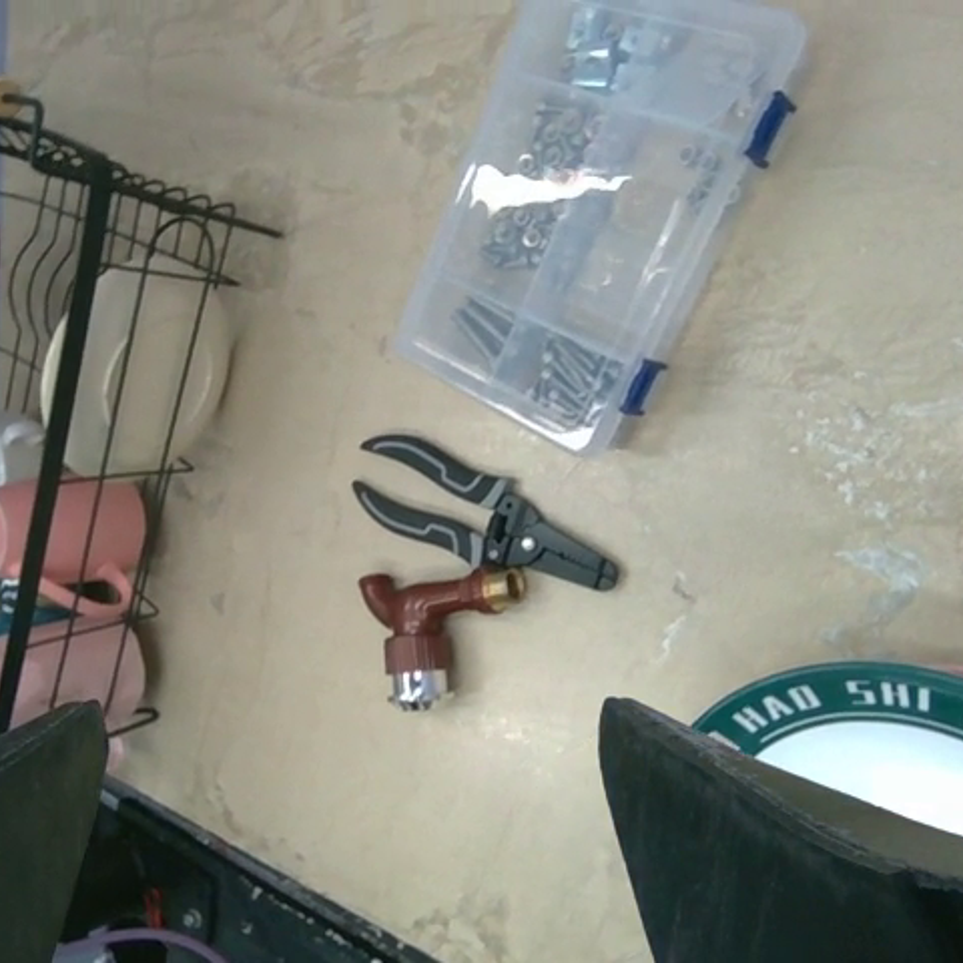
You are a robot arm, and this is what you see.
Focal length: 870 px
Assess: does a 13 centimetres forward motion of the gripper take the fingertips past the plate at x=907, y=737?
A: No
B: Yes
B: Yes
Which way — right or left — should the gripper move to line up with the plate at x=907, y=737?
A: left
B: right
B: right
